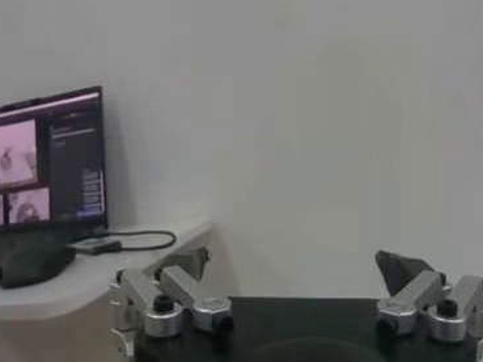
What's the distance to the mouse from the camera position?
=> Close to 471mm.
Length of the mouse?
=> Approximately 88mm.
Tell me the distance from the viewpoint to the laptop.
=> That's 774mm.
